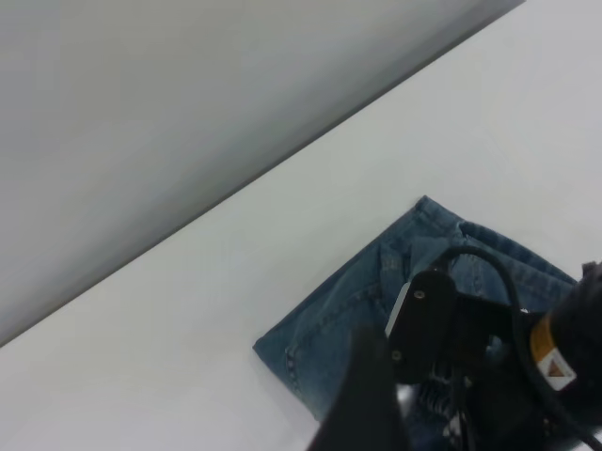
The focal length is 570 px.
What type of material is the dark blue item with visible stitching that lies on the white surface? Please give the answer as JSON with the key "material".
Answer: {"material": "denim fabric"}
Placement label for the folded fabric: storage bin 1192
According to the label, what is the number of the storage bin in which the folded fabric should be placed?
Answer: The folded fabric should be placed in storage bin 1192.
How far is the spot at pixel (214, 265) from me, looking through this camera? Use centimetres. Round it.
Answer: Roughly 57 centimetres.
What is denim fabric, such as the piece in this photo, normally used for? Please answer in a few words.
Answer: Making clothing such as jeans
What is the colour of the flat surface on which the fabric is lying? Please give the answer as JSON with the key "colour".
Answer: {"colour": "white"}
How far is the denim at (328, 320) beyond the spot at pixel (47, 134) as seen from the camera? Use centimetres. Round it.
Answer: Roughly 7 centimetres.
